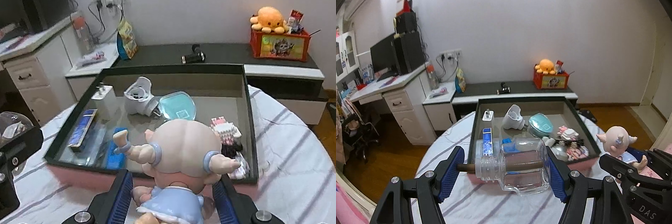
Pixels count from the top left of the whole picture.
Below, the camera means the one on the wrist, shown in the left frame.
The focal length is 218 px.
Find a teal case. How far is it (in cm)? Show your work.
Location: (177, 107)
Opposite edges: (156, 107), (194, 105)
Size in the image = sqrt((194 - 156)**2 + (107 - 105)**2) = 38 px
Actual size ~ 5.9 cm
Depth = focal length * actual size / size in the image = 218 * 5.9 / 38 = 33.8 cm
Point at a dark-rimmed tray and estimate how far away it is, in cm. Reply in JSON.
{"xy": [175, 70], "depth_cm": 40.2}
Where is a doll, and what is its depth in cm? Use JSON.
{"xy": [182, 148], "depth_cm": 10.4}
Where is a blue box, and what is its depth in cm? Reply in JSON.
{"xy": [83, 132], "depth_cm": 30.2}
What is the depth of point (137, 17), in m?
1.269
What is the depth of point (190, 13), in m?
1.203
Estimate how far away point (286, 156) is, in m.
0.280
